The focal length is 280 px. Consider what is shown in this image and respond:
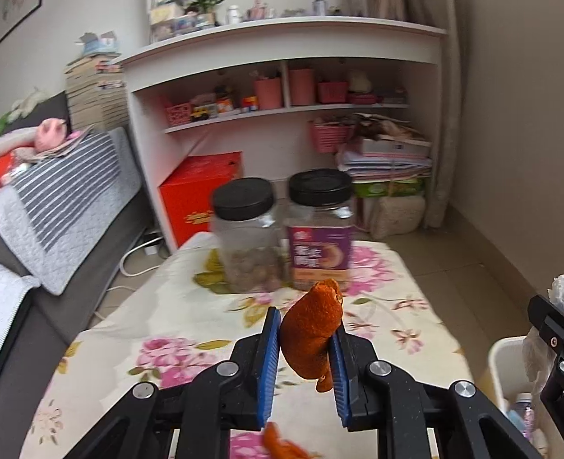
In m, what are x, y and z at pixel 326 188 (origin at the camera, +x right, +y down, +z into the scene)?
(0.058, -0.054, 0.358)

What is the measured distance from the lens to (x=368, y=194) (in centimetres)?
93.0

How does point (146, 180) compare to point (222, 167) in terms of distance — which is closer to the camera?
point (146, 180)

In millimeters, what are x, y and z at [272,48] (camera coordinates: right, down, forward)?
(-35, -513, 665)

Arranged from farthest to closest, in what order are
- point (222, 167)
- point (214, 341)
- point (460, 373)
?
point (222, 167), point (214, 341), point (460, 373)

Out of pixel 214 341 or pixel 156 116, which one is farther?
pixel 156 116

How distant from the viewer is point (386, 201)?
0.897 meters

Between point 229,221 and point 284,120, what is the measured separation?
94.7 cm

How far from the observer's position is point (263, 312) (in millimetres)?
399

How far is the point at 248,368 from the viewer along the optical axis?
0.076 meters

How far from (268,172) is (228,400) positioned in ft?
4.209

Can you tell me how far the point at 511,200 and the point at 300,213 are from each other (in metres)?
0.714

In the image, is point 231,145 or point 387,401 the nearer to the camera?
point 387,401

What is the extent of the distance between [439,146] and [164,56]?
3.038 feet

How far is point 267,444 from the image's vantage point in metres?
0.225

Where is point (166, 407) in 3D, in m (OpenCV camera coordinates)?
(-0.033, 0.048, 0.060)

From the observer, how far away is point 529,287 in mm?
544

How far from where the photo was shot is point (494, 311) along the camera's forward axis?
0.603m

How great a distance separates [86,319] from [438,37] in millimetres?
1434

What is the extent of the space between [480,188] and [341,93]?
63.1 centimetres

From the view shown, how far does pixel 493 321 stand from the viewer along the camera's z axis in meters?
0.578

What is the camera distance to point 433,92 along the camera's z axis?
2.505 ft

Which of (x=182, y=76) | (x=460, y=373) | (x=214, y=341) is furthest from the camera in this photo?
(x=182, y=76)
